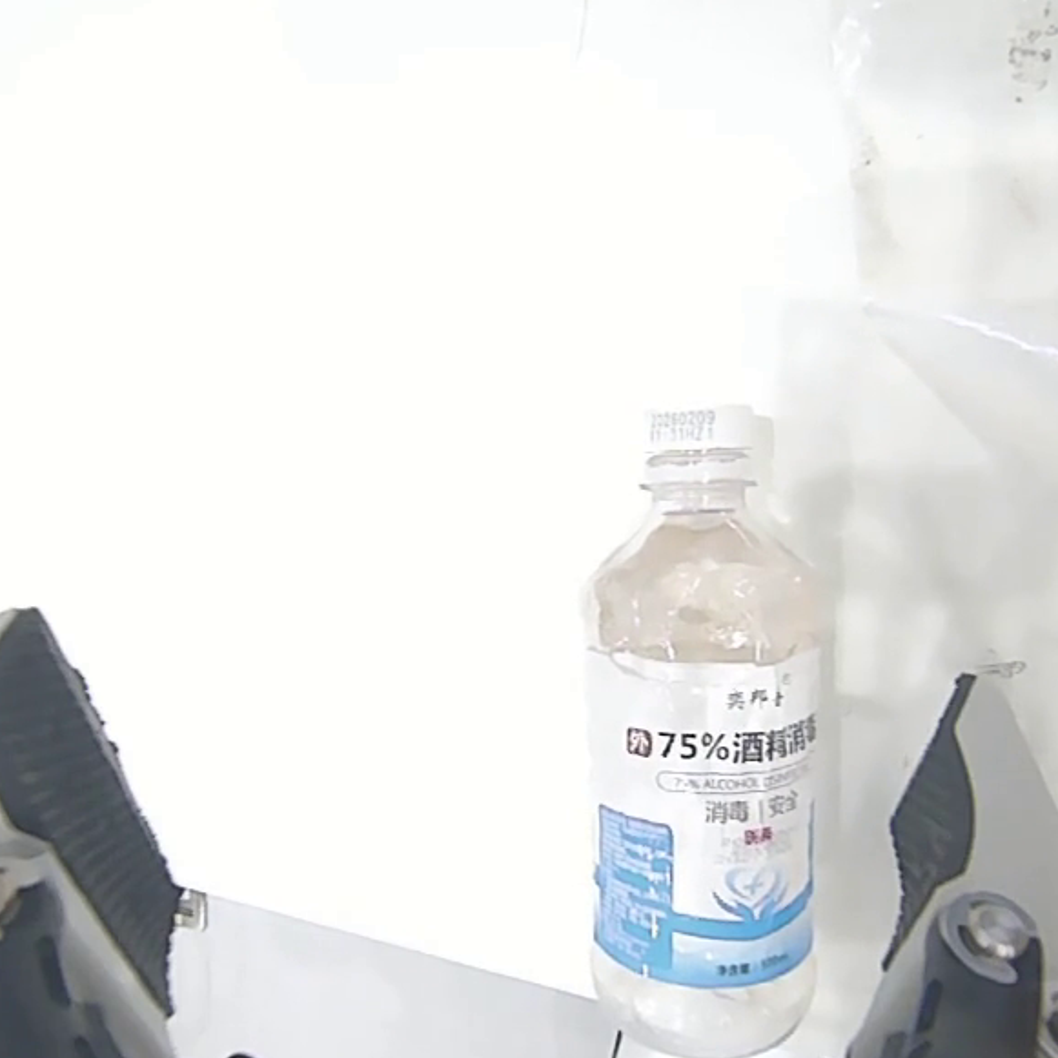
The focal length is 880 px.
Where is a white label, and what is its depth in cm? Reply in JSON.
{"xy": [698, 751], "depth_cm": 22.1}
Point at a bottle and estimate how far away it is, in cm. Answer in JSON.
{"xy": [707, 616], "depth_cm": 21.9}
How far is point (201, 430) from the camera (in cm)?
31.0
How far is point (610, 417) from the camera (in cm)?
27.0
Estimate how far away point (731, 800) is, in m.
0.222
